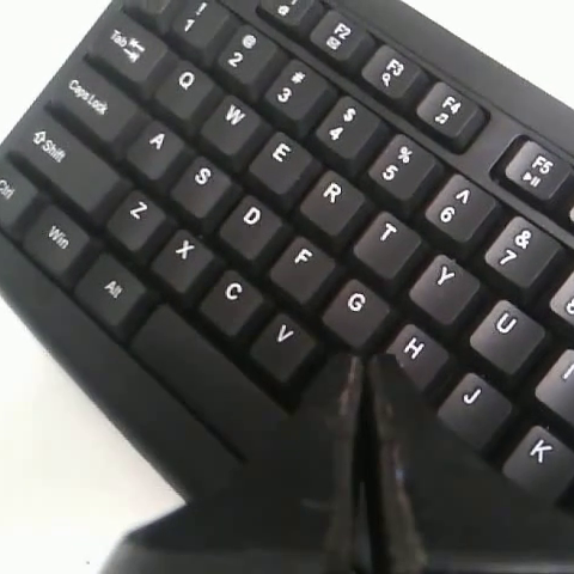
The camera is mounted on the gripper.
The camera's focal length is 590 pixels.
Give me the in-plane correction for aiming the gripper at the keyboard located at 335,191. Answer in centimetres. No need to be exact.
1 centimeter left / 4 centimeters up

3 centimeters forward along the gripper axis — would that still leave it short of the keyboard located at 335,191? Reply YES or NO.
YES

